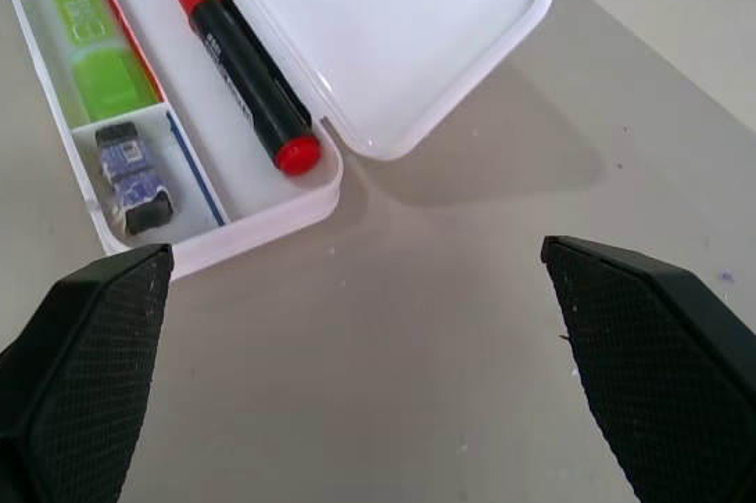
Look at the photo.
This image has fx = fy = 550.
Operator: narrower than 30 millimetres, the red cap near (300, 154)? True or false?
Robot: True
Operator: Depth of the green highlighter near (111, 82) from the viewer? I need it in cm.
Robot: 21.3
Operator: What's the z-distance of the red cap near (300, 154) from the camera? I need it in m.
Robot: 0.203
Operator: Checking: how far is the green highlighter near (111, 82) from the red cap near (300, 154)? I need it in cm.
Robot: 8.0
